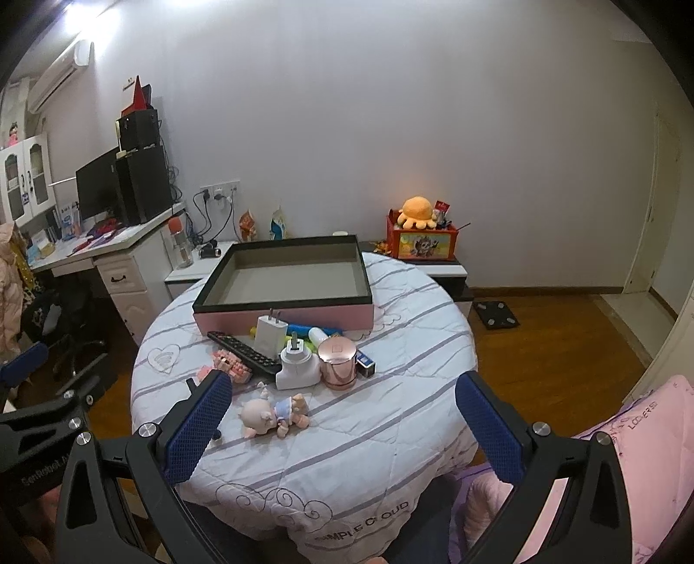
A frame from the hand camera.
**How much is the width of the copper cup at (336,351)?
[A] 1.6 cm
[B] 1.0 cm
[C] 3.9 cm
[D] 2.5 cm**
C

**Give me the longest visible dimension of the copper cup at (336,351).
[A] 4.6 cm
[B] 6.7 cm
[C] 3.2 cm**
B

**What's the camera's distance to the black remote at (259,363)?
[A] 69.4 cm
[B] 148.8 cm
[C] 32.3 cm
[D] 15.1 cm**
C

**I'd like to know which is nearer the camera: the copper cup at (336,351) or the striped white cloth at (343,482).
[A] the striped white cloth
[B] the copper cup**
A

